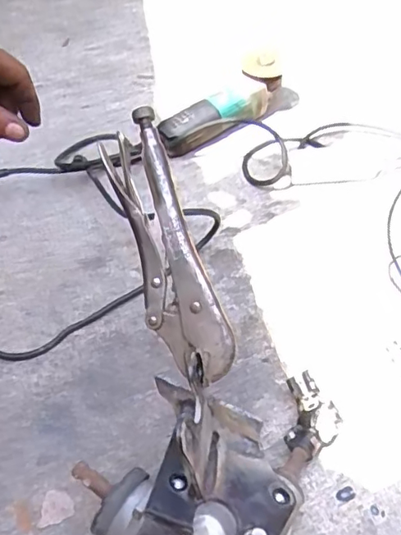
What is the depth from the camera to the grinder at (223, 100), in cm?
92.2
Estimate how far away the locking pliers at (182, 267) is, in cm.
42.8
